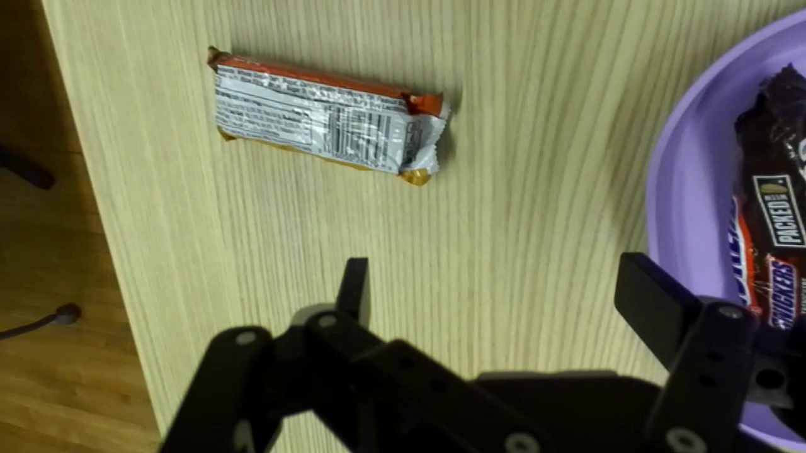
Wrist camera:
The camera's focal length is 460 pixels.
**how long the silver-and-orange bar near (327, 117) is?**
11.0 cm

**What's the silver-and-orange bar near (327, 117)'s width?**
3.8 cm

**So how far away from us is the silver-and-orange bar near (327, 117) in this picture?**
21.0 cm

